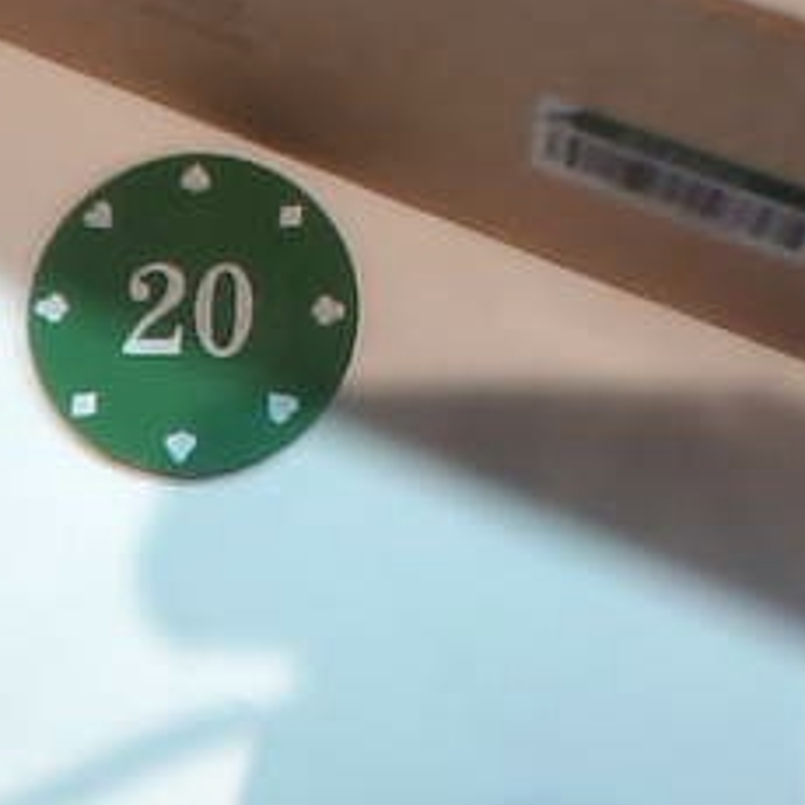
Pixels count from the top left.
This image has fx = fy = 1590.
Is the green chip narrower than 6 cm or not? -> yes
Which horizontal direction must the green chip itself travel to be centred in the picture? -> right
